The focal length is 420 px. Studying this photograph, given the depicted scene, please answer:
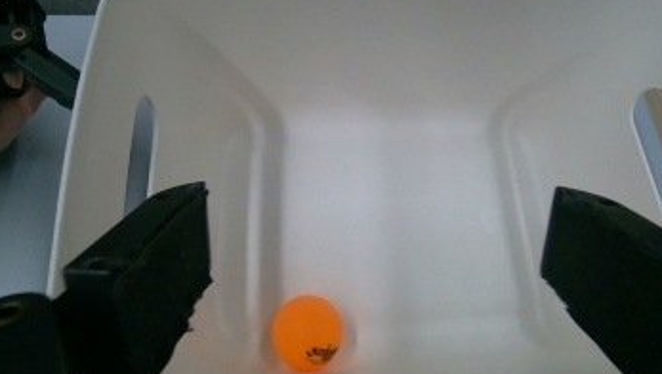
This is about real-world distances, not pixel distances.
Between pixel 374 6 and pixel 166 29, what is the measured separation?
10.4cm

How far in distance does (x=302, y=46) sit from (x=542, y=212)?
0.641 feet

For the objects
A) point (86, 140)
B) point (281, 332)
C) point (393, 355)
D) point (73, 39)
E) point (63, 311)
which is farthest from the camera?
point (73, 39)

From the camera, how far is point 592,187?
24.6 centimetres

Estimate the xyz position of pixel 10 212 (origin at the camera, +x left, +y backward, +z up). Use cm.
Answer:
(21.1, -27.4, -1.7)

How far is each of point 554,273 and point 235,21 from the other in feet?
0.619

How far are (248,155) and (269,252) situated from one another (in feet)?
0.226

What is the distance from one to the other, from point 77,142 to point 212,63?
0.111 metres

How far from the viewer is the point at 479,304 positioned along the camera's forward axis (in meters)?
0.270

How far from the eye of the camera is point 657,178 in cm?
31.2

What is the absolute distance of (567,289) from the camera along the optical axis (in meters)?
0.089

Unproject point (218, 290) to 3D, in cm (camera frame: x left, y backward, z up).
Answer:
(7.0, -26.0, -6.4)

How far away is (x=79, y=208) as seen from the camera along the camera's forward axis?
13.4cm

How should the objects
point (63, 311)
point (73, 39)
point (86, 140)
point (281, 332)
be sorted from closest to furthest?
point (63, 311)
point (86, 140)
point (281, 332)
point (73, 39)

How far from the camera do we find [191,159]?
0.235m

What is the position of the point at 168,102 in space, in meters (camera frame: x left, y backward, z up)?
(0.081, -0.207, 0.043)

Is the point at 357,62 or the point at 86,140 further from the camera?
the point at 357,62

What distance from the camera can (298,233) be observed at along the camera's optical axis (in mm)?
279

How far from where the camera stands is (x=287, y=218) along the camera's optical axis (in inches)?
11.10

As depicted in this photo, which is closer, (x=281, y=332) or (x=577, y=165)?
(x=281, y=332)

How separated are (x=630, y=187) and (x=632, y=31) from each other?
0.082m

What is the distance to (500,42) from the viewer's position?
24.2 centimetres
